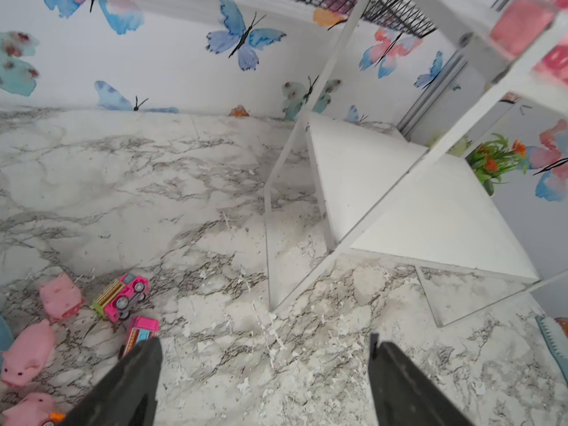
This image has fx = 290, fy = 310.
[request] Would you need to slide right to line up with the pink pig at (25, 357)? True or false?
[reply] false
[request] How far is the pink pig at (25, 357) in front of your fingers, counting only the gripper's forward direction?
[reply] 10.0 cm
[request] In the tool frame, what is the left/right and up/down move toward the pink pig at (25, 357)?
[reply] 20.5 cm to the left, then 15.0 cm down
